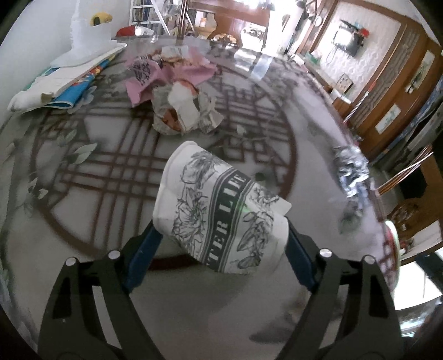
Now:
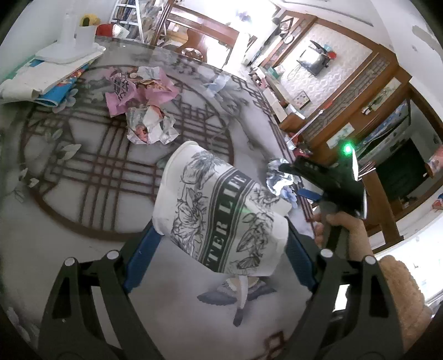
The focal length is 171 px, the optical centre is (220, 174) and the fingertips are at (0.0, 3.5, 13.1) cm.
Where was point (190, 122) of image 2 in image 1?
[236, 105]
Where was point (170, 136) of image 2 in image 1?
[212, 122]
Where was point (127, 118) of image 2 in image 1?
[153, 105]
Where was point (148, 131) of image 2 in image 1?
[177, 114]
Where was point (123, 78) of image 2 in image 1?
[142, 60]
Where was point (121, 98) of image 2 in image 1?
[144, 83]
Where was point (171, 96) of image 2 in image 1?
[208, 74]
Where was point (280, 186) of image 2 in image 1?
[355, 182]
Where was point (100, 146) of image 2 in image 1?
[120, 143]
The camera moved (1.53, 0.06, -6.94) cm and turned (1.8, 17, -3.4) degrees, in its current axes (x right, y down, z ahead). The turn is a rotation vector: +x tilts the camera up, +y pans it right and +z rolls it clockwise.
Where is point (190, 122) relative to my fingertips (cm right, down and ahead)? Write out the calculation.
Match in image 1: (236, 105)
Lens distortion: too large to triangulate
Depth ≈ 32.9 cm
Right of the camera ≈ -6.1 cm
Down from the camera ≈ -10.3 cm
Offset = (right, down, depth) - fingertips = (-6.1, -10.3, 32.9) - (0.0, 3.5, 13.1) = (-6.1, -13.8, 19.8) cm
Would the fingertips close on that exact spot? no
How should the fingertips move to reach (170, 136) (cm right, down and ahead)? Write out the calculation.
Match in image 1: (212, 122)
Lens distortion: small
Corrected for the turn = (212, 122) rotated by (-1.8, -17, 3.4) degrees = (162, 123)
Parallax in y = 123 - 136 = -13 px
Pixels from centre = 123 - 174 = -51 px
Depth = (focal length × move down - pixels from centre × move ahead) / parallax = (171 × 0.06 - (-51) × (-6.94)) / (-13) = (10.26 - 353.94) / (-13) = -343.68 / (-13) = 26.4 cm
Right of the camera ≈ -8.2 cm
Down from the camera ≈ -6.1 cm
Offset = (right, down, depth) - fingertips = (-8.2, -6.1, 26.4) - (0.0, 3.5, 13.1) = (-8.2, -9.6, 13.3) cm
Would the fingertips close on that exact spot? no
